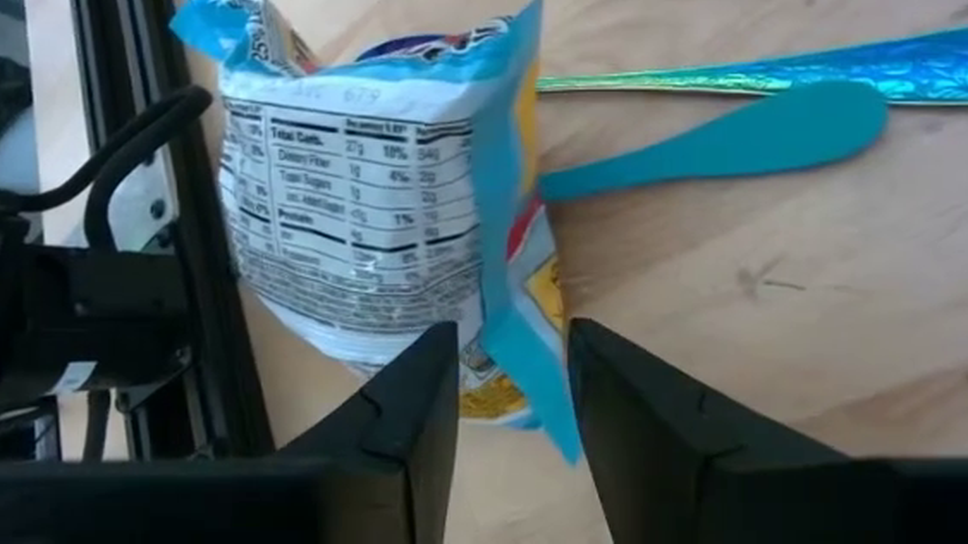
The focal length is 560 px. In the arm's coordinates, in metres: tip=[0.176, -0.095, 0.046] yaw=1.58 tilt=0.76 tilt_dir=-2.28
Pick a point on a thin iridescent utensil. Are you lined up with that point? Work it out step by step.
Thin iridescent utensil: pixel (931, 69)
Spot straight below the gripper: (607, 328)
Gap right in the picture ~ 0.074 m
Gap up in the picture ~ 0.056 m
Picture right, in the arm's axes = (cos(yaw), sin(yaw)) = (cos(1.58), sin(1.58)) = (-0.009, 1.000)
Picture up, in the arm's axes = (-sin(yaw), cos(yaw)) = (-1.000, -0.009)
Move = gap right * picture right + gap up * picture up = 0.074 * (-0.009, 1.000) + 0.056 * (-1.000, -0.009) = (-0.057, 0.073) m
Goal = tip + move = (0.176, -0.095) + (-0.057, 0.073) = (0.119, -0.022) m
Length of the move = sqrt((-0.057)**2 + 0.073**2) = 0.093 m
Lined up (within 0.02 m)? 0.093 >= 0.02, so no
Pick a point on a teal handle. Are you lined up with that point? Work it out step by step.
Teal handle: pixel (814, 124)
Spot straight below the gripper: (607, 328)
Gap right in the picture ~ 0.051 m
Gap up in the picture ~ 0.048 m
Picture right, in the arm's axes = (cos(yaw), sin(yaw)) = (cos(1.58), sin(1.58)) = (-0.009, 1.000)
Picture up, in the arm's axes = (-sin(yaw), cos(yaw)) = (-1.000, -0.009)
Move = gap right * picture right + gap up * picture up = 0.051 * (-0.009, 1.000) + 0.048 * (-1.000, -0.009) = (-0.048, 0.051) m
Goal = tip + move = (0.176, -0.095) + (-0.048, 0.051) = (0.128, -0.044) m
Length of the move = sqrt((-0.048)**2 + 0.051**2) = 0.070 m
Lined up (within 0.02 m)? 0.070 >= 0.02, so no
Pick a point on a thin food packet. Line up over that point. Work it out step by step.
Thin food packet: pixel (389, 226)
Spot straight below the gripper: (607, 328)
Gap right in the picture ~ -0.015 m
Gap up in the picture ~ 0.021 m
Picture right, in the arm's axes = (cos(yaw), sin(yaw)) = (cos(1.58), sin(1.58)) = (-0.009, 1.000)
Picture up, in the arm's axes = (-sin(yaw), cos(yaw)) = (-1.000, -0.009)
Move = gap right * picture right + gap up * picture up = -0.015 * (-0.009, 1.000) + 0.021 * (-1.000, -0.009) = (-0.021, -0.015) m
Goal = tip + move = (0.176, -0.095) + (-0.021, -0.015) = (0.155, -0.110) m
Length of the move = sqrt((-0.021)**2 + (-0.015)**2) = 0.026 m
Lined up to begin with (within 0.02 m)? 0.026 >= 0.02, so no
